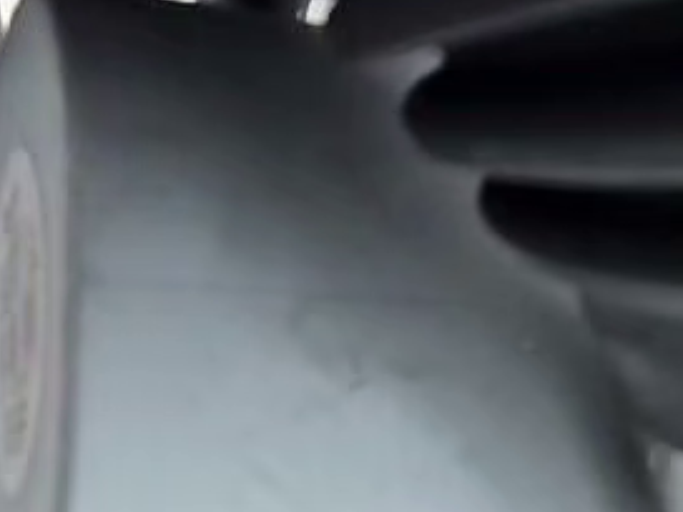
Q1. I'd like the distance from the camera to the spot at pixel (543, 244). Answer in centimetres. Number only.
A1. 6.7

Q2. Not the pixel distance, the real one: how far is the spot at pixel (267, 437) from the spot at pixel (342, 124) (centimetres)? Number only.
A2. 3.2

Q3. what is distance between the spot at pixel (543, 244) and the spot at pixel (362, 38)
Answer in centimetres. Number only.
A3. 2.3

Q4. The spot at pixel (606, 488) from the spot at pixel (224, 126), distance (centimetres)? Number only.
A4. 5.4

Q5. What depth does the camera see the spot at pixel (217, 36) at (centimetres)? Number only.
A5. 8.0

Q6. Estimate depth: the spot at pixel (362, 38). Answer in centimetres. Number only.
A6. 6.4

